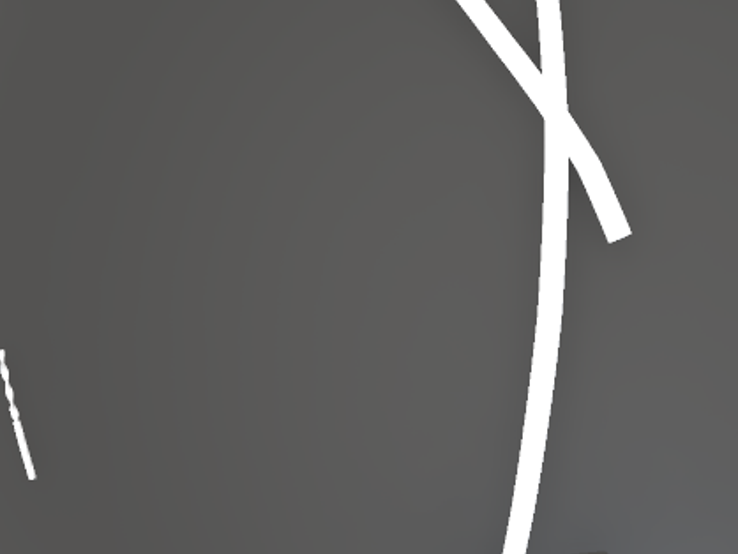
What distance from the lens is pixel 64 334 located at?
158 mm

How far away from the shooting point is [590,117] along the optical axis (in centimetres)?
10.5

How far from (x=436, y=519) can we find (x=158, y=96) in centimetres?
13.5

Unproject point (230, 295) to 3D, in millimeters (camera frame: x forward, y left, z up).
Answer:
(134, 35, -4)

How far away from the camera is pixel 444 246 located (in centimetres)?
11.5

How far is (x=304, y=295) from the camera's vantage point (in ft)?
0.416

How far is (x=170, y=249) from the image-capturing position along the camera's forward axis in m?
0.142

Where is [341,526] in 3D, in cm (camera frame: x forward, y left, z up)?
(12.3, 0.7, -6.0)

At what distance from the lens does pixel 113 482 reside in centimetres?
15.1

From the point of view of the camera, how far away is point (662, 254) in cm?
9.9

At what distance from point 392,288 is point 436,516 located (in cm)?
5.2

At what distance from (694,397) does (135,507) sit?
154 mm

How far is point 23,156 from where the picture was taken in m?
0.169

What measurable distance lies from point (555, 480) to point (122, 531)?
0.433 ft

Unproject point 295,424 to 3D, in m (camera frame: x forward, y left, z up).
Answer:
(0.127, 0.018, -0.035)

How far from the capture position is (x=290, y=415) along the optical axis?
0.420 feet
